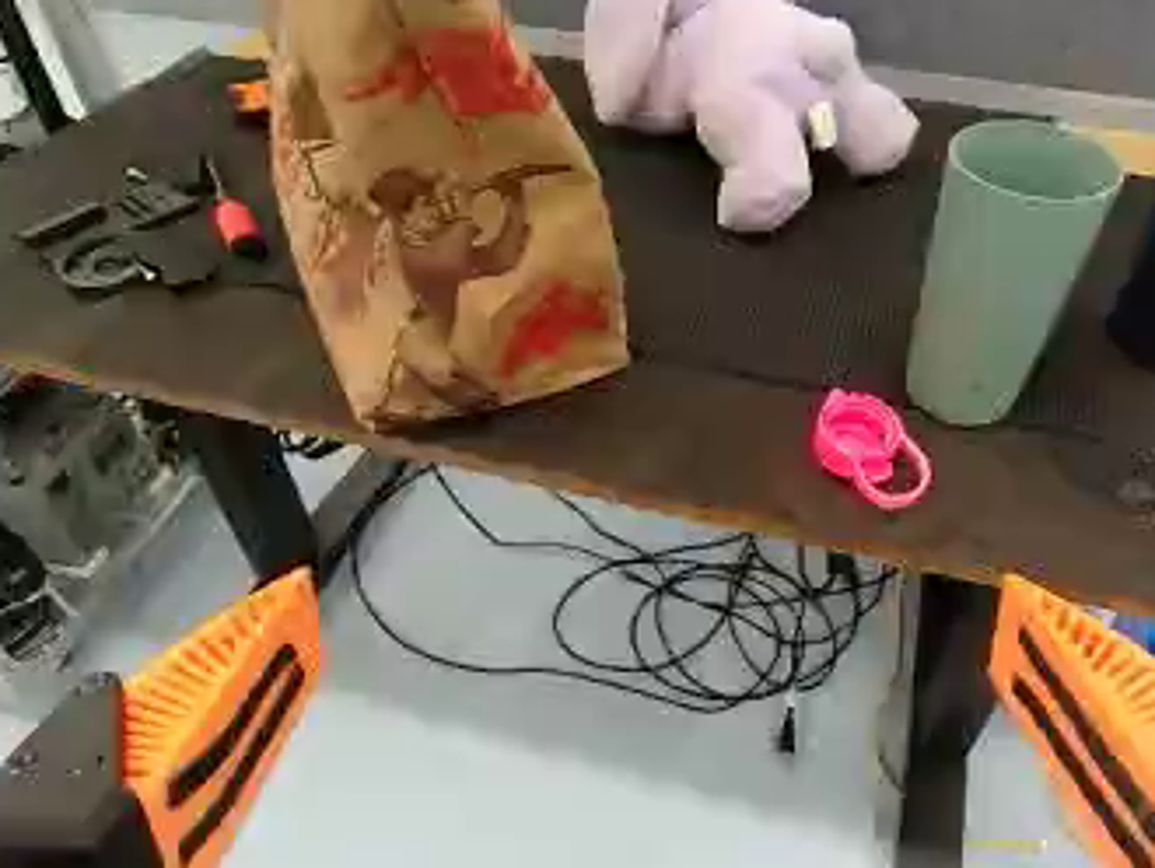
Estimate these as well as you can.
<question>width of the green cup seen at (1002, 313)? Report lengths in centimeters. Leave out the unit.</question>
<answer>8</answer>
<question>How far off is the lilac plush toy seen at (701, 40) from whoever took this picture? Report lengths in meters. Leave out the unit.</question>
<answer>0.72</answer>
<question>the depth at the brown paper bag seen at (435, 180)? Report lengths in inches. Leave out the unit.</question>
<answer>17</answer>
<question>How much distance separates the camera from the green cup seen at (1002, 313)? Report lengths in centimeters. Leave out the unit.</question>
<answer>48</answer>
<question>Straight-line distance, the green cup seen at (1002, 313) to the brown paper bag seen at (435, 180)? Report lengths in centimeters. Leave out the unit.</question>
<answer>32</answer>
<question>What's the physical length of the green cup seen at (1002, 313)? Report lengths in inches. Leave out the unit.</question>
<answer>7</answer>
